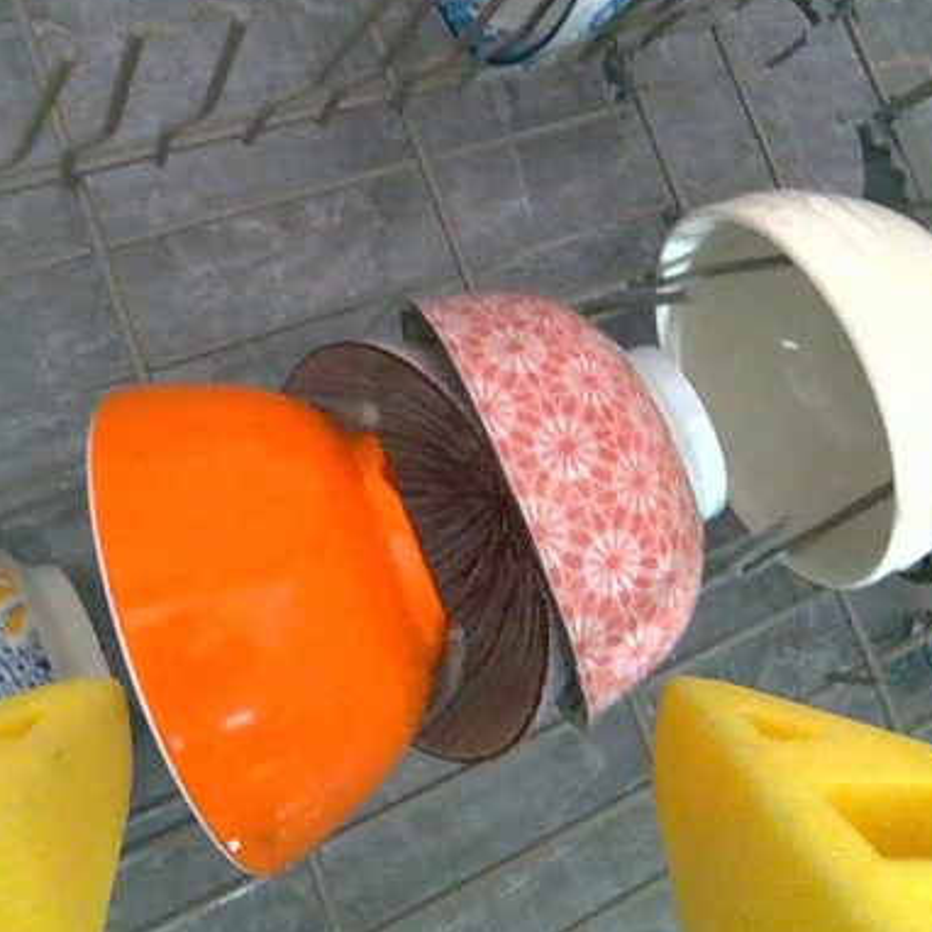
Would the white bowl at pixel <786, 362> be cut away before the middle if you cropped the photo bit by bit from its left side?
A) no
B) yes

A

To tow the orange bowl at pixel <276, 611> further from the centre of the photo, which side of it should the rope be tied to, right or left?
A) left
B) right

A

